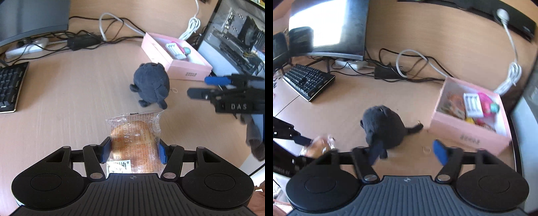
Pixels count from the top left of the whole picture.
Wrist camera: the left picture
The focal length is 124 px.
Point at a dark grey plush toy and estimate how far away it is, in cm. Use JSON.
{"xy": [151, 84], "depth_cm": 21.0}
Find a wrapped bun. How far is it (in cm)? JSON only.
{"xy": [134, 136], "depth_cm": 13.7}
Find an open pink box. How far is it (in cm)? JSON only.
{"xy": [187, 69], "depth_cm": 31.8}
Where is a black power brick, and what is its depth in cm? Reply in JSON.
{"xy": [82, 41], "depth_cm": 31.4}
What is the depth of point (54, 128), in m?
0.174
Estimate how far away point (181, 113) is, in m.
0.264
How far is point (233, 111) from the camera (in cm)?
11.1
